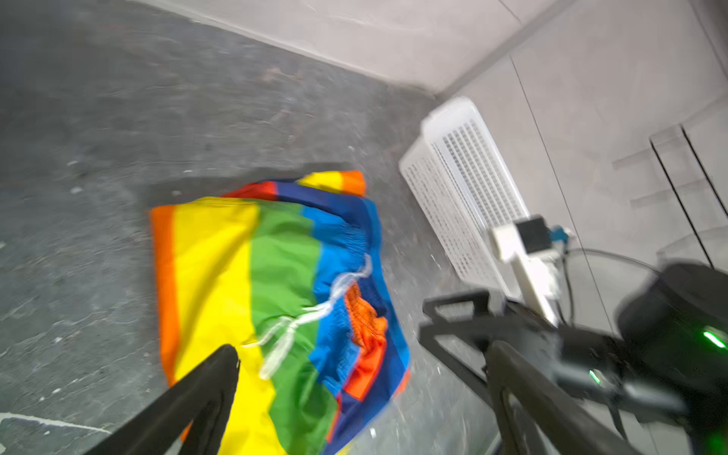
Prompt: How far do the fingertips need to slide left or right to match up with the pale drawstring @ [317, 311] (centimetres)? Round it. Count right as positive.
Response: -5

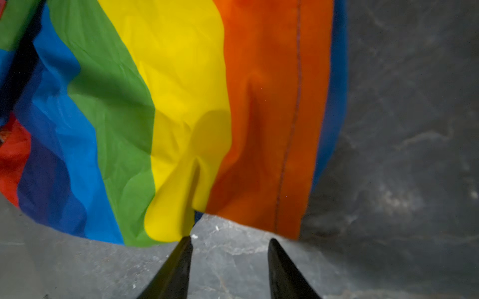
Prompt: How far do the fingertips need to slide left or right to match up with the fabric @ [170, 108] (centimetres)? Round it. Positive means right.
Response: -4

